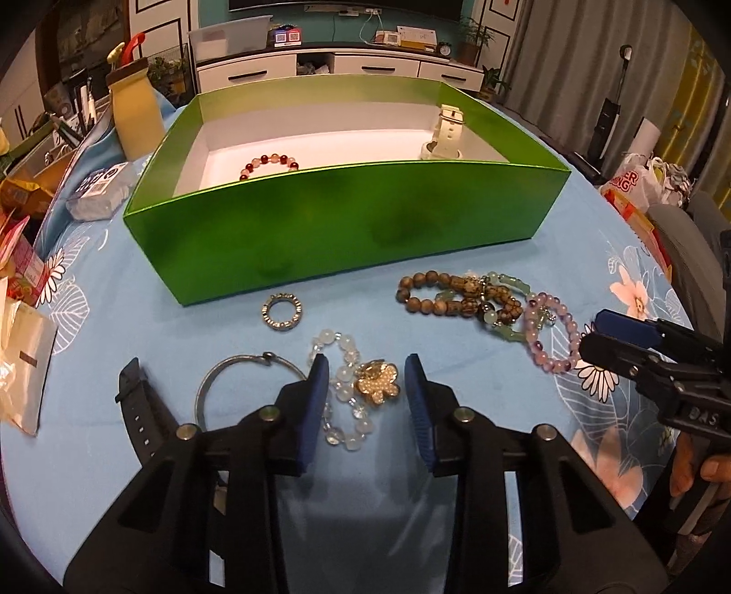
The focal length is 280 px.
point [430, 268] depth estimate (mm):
179
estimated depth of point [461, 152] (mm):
268
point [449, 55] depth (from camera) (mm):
1535
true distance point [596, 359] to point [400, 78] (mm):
313
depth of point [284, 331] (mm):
144
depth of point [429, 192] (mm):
136
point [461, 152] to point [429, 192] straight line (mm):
181
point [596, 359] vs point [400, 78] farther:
point [400, 78]
